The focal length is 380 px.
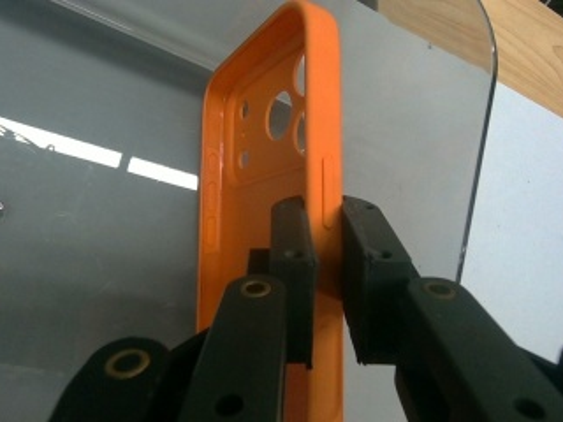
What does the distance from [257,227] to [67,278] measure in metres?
0.074

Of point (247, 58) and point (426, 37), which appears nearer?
point (247, 58)

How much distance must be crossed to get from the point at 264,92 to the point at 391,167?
84 millimetres

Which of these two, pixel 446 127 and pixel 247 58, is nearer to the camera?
pixel 247 58

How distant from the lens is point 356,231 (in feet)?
0.278

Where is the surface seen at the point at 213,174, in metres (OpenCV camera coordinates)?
(-0.029, -0.016, 0.166)

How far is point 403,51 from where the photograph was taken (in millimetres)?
208

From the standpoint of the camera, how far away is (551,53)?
0.937ft

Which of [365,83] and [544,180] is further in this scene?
[544,180]

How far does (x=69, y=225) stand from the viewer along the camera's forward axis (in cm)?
14.5

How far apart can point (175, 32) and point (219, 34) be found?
0.019 metres

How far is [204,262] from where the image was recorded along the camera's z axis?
162mm

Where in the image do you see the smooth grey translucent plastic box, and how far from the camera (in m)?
(46, 220), 0.142 m

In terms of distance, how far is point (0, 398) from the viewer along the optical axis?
0.440 feet

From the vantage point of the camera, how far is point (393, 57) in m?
0.205

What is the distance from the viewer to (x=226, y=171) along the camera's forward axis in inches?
6.57

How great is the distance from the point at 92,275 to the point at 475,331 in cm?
13.5

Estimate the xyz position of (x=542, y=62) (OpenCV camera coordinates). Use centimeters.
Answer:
(19.5, -11.1, 28.1)
